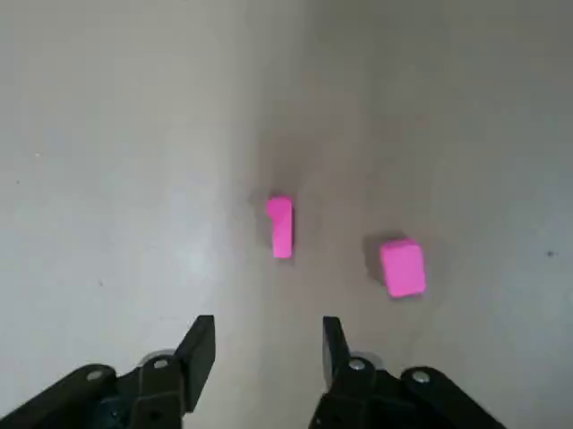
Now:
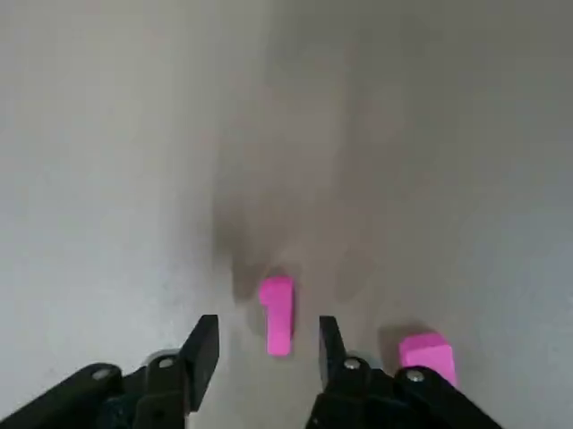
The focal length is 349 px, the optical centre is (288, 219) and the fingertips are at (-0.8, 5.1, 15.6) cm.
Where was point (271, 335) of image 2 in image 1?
[276, 241]
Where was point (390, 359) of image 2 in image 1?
[373, 263]
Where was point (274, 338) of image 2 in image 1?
[279, 243]
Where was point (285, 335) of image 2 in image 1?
[287, 241]
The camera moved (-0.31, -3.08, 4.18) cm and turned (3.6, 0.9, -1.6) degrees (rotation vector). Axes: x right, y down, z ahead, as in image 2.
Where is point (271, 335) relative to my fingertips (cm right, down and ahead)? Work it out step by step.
In image 1: (276, 241)
Lens distortion: small
Corrected for the turn = (276, 241) rotated by (-3.6, -0.9, 1.6) degrees = (269, 263)
Shift in y = 263 - 335 = -72 px
Pixels from centre = 263 - 219 = 44 px
Depth = (focal length * move down - pixels from centre * move ahead) / shift = (349 * (-3.08) - 44 * 4.18) / (-72) = (-1074.92 - 183.92) / (-72) = -1258.84 / (-72) = 17.5 cm
Right of the camera = (x - centre x) * depth / focal length = (271 - 288) * 17.5 / 349 = -0.9 cm
Down from the camera = (y - centre y) * depth / focal length = (335 - 219) * 17.5 / 349 = 5.8 cm
Offset = (right, down, depth) - fingertips = (-0.9, 5.8, 17.5) - (-0.8, 5.1, 15.6) = (-0.1, 0.7, 1.9) cm
Between the fingers? no
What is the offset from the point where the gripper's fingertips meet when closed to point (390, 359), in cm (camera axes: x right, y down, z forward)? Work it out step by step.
In image 1: (373, 263)
Lens distortion: small
Corrected for the turn = (373, 263) rotated by (-3.6, -0.9, 1.6) degrees = (366, 288)
Shift in y = 288 - 359 = -71 px
Pixels from centre = 288 - 219 = 69 px
Depth = (focal length * move down - pixels from centre * move ahead) / shift = (349 * (-3.08) - 69 * 4.18) / (-71) = (-1074.92 - 288.42) / (-71) = -1363.34 / (-71) = 19.2 cm
Right of the camera = (x - centre x) * depth / focal length = (390 - 288) * 19.2 / 349 = 5.6 cm
Down from the camera = (y - centre y) * depth / focal length = (359 - 219) * 19.2 / 349 = 7.7 cm
Offset = (right, down, depth) - fingertips = (5.6, 7.7, 19.2) - (-0.8, 5.1, 15.6) = (6.4, 2.6, 3.6) cm
Between the fingers? no
